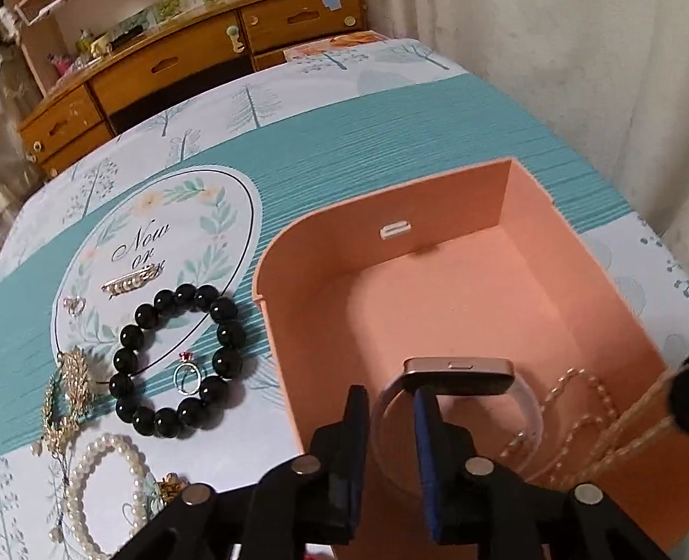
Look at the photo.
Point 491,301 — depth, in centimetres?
16.2

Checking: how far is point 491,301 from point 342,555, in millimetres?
130

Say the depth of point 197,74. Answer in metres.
0.869

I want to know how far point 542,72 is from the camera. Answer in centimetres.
32.2

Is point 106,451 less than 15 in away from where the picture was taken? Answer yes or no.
yes

